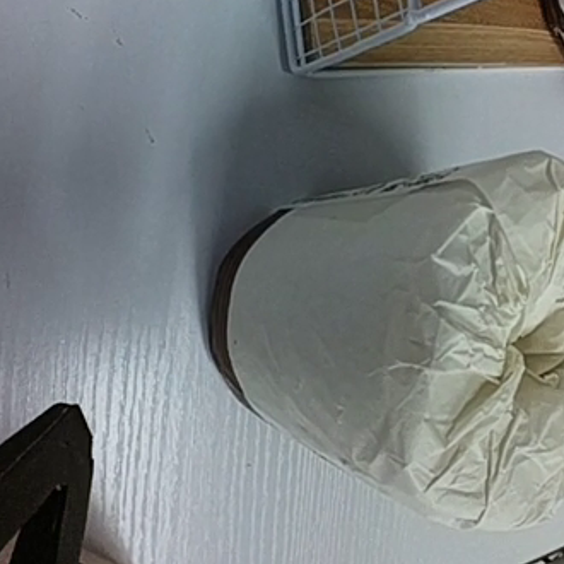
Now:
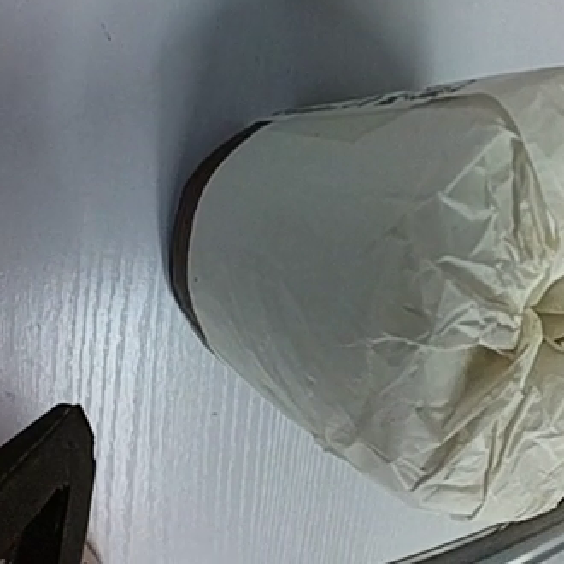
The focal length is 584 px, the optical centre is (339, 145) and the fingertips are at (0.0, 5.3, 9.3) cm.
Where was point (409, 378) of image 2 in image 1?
[417, 395]
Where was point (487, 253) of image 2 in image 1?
[472, 299]
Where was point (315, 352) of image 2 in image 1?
[342, 385]
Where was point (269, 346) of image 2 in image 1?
[303, 387]
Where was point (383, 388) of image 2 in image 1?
[398, 405]
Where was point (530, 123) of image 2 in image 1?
[501, 199]
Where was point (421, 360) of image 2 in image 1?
[426, 381]
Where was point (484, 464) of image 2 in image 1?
[484, 473]
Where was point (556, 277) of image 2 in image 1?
[534, 321]
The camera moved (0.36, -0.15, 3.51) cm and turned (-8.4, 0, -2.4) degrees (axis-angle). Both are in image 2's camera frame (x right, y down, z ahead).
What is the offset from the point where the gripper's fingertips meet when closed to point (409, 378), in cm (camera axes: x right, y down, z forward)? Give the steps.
Same point in image 1: (417, 395)
Lens distortion: too large to triangulate
Estimated depth ≈ 9.6 cm
Right of the camera ≈ 1.2 cm
Down from the camera ≈ 4.1 cm
From the fingertips = (right, down, depth) − fingertips = (1.2, 4.1, 9.6) − (0.0, 5.3, 9.3) = (1.2, -1.2, 0.3) cm
If I closed now, would that point be between the fingertips? maybe
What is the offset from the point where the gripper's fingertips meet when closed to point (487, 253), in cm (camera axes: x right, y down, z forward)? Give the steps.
Same point in image 1: (472, 299)
Lens distortion: too large to triangulate
Estimated depth ≈ 10.1 cm
Right of the camera = (x − centre x) × depth ÷ focal length = (487 − 339) × 10.1 ÷ 584 = 2.6 cm
Down from the camera = (y − centre y) × depth ÷ focal length = (253 − 145) × 10.1 ÷ 584 = 1.9 cm
From the fingertips = (right, down, depth) − fingertips = (2.6, 1.9, 10.1) − (0.0, 5.3, 9.3) = (2.6, -3.4, 0.8) cm
If I closed now, would that point be between the fingertips? no
